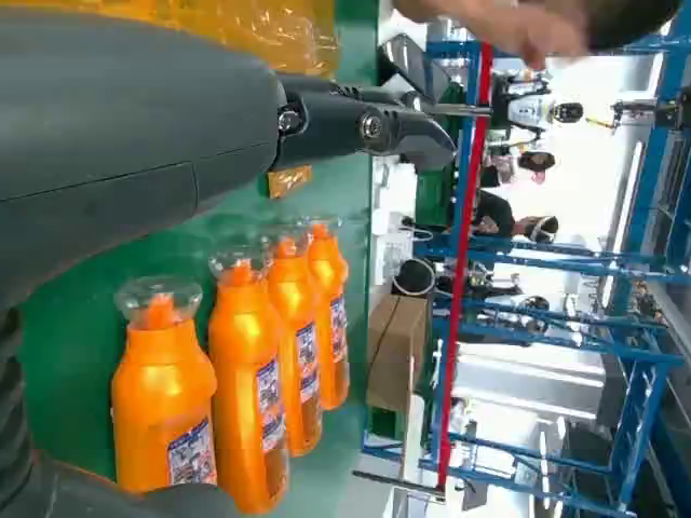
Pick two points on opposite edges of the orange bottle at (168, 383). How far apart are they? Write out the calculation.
Real span ≈ 7.7 cm
Edge pixels: (111, 385), (215, 383)
Span in pixels = √((215 - 111)² + (385 - 383)²) = 104 px
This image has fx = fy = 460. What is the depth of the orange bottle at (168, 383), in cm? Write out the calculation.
Distance = focal length × real span / span in pixels = 460 × 7.7 / 104 = 34.1 cm
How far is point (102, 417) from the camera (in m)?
0.352
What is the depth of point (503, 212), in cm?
304.5
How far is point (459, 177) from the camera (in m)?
2.705
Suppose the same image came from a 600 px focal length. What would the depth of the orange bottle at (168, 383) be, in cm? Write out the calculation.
Distance = focal length × real span / span in pixels = 600 × 7.7 / 104 = 44.4 cm
